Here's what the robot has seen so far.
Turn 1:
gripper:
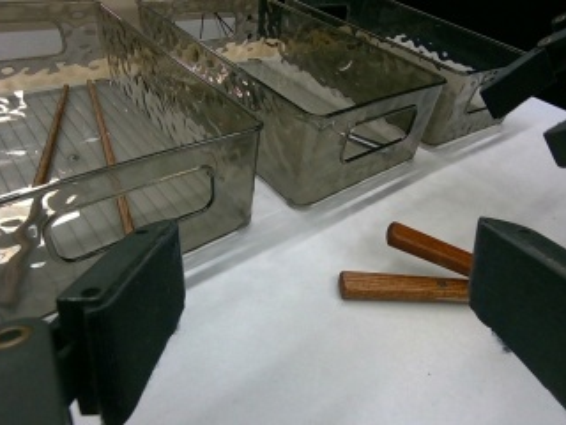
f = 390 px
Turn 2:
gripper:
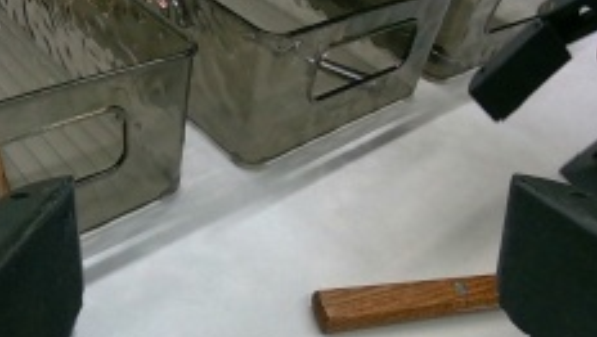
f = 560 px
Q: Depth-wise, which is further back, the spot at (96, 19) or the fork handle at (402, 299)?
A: spot at (96, 19)
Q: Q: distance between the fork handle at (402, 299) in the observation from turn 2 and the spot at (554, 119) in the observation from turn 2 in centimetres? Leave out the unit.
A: 21.9
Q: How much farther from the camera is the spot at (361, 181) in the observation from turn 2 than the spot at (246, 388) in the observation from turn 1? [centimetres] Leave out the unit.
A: 11.5
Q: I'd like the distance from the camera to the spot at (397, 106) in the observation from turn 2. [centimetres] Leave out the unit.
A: 36.1
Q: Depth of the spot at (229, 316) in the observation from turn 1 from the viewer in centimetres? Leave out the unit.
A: 21.0
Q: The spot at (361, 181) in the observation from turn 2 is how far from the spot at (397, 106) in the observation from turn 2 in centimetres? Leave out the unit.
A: 8.4
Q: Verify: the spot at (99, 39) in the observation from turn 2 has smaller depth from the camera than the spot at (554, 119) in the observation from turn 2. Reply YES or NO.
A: YES
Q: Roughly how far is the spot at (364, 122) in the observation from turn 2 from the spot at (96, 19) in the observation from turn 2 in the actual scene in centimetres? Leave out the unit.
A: 16.3
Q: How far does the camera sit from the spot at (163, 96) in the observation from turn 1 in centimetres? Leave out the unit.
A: 30.7
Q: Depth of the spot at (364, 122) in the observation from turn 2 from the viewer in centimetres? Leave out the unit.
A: 34.0
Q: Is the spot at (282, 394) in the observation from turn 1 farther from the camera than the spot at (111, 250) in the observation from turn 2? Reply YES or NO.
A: NO
